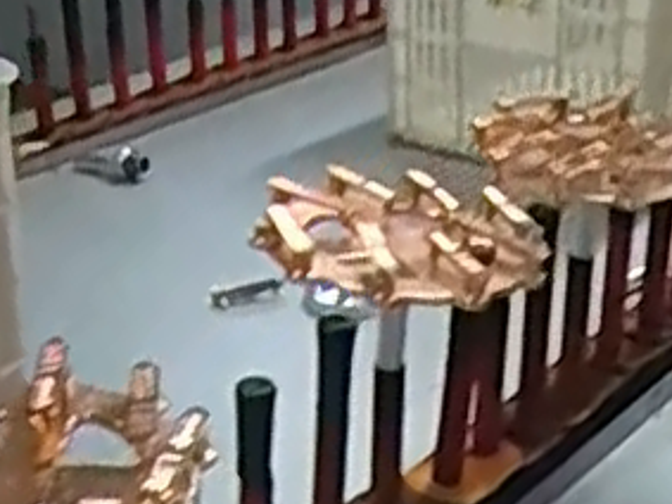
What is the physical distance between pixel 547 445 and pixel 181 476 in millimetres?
370

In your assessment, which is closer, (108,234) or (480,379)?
(480,379)

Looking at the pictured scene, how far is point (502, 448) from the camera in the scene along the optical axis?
80.2 centimetres

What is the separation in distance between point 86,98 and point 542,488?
0.696m

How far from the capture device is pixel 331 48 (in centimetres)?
154.6

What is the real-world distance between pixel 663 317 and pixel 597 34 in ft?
1.017

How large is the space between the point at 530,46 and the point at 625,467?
471 mm

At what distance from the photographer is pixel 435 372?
725mm

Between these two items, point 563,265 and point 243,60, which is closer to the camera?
point 563,265

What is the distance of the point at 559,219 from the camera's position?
766 mm

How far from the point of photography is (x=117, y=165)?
1239 mm

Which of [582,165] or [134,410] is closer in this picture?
[134,410]

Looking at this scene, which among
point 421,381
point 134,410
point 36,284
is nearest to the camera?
point 134,410

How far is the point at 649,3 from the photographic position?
3.550 feet

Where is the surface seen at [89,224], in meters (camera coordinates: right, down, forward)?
(-0.239, -0.026, 1.334)

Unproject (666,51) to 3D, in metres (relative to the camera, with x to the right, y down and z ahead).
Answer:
(0.268, -0.163, 1.131)

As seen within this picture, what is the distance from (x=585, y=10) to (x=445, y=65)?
0.160m

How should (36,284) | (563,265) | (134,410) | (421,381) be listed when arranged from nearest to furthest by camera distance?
(134,410), (421,381), (563,265), (36,284)

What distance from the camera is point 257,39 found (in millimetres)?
1428

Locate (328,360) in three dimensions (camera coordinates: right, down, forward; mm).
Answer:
(-3, 50, 644)

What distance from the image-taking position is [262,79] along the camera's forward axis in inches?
57.39

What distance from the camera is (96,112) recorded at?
4.296ft

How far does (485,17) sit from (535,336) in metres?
0.463
